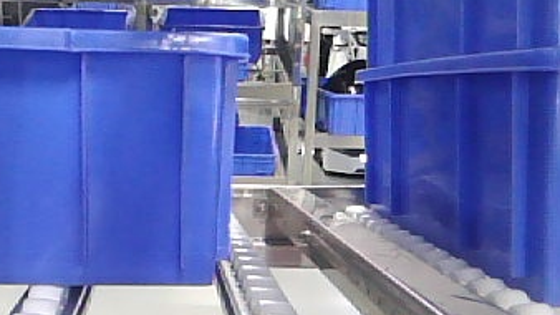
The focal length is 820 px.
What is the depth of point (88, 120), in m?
0.540
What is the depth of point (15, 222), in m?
0.552
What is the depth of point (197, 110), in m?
0.549
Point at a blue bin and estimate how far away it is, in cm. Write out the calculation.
Position in the image: (110, 125)
Edges: (109, 282), (116, 32)
Apparent size = √((116 - 109)² + (282 - 32)²) = 250 px
True size ≈ 17.0 cm
Distance from the camera = focal length · true size / apparent size = 820 · 17.0 / 250 = 55.8 cm
